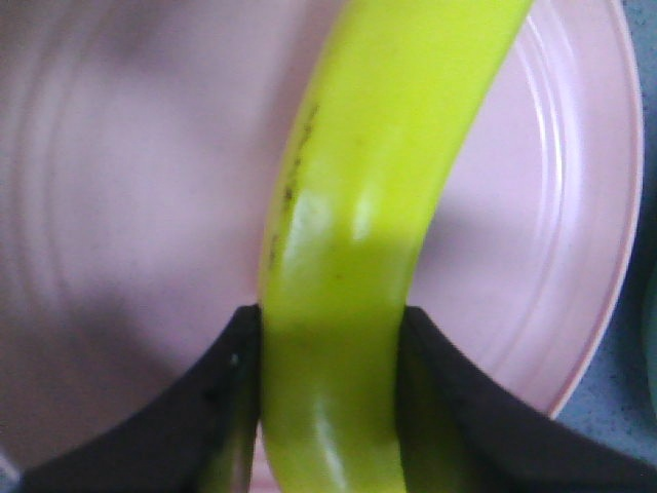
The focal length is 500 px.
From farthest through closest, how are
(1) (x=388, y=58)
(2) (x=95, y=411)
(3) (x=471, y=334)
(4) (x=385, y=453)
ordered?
1. (3) (x=471, y=334)
2. (2) (x=95, y=411)
3. (1) (x=388, y=58)
4. (4) (x=385, y=453)

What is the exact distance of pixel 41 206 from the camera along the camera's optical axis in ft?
0.354

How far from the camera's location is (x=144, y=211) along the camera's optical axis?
4.80 inches

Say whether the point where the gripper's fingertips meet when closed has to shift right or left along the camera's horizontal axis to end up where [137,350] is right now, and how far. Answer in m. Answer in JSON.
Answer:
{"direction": "left", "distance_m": 0.047}

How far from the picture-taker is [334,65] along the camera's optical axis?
101 mm

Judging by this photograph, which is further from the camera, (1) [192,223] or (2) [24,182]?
(1) [192,223]

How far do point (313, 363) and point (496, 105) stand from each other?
0.374 feet

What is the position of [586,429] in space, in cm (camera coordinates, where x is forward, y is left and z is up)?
(22.2, -11.2, -8.9)

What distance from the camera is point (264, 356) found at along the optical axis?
10.8cm

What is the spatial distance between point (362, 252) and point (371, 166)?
0.056ft

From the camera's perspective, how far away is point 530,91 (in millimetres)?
167

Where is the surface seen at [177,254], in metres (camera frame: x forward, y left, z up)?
(0.127, 0.038, -0.007)

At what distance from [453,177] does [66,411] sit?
0.123 meters

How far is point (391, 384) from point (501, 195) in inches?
4.33

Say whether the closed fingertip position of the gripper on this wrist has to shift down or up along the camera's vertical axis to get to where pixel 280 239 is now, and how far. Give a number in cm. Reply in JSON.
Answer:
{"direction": "up", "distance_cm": 3.0}

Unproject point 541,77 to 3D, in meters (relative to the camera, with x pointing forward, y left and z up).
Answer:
(0.166, -0.069, 0.048)

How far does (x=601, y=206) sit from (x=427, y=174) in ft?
0.347

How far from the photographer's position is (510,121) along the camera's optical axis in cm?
16.7

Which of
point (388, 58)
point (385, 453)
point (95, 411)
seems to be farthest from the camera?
point (95, 411)

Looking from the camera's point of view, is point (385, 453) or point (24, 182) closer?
point (385, 453)

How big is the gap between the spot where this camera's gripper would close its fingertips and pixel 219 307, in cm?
3.6

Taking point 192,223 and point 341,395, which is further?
point 192,223

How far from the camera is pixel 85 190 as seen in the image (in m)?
0.114

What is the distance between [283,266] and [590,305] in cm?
12.9

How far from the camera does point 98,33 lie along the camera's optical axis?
11.0cm

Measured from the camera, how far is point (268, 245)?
0.109 meters

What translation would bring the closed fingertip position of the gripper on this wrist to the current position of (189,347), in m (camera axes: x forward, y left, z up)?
(0.016, 0.036, 0.001)
